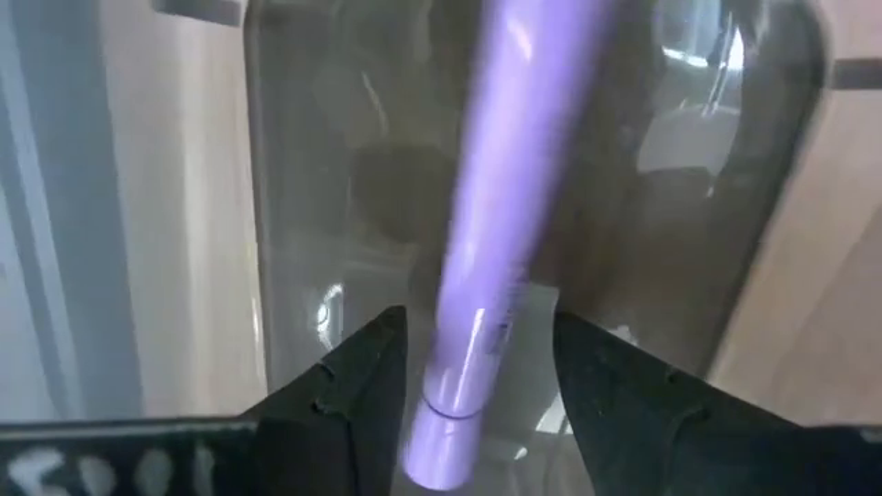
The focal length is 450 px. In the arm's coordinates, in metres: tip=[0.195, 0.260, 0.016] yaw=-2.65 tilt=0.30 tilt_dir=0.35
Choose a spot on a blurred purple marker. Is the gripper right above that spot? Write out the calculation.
Blurred purple marker: pixel (474, 262)
Spot straight below the gripper: (486, 329)
Offset right in the picture ≈ -0.001 m
Offset up in the picture ≈ 0.022 m
Picture right, in the arm's axes = (cos(yaw), sin(yaw)) = (cos(-2.65), sin(-2.65)) = (-0.882, -0.472)
Picture up, in the arm's axes = (-sin(yaw), cos(yaw)) = (0.472, -0.882)
Move = offset right × picture right + offset up × picture up = -0.001 × (-0.882, -0.472) + 0.022 × (0.472, -0.882) = (0.011, -0.019) m
Goal = tip + move = (0.195, 0.260) + (0.011, -0.019) = (0.206, 0.241) m
Distance to move = √(0.011² + (-0.019)²) = 0.022 m
Lined up (within 0.02 m)? 0.022 ≥ 0.02, so no
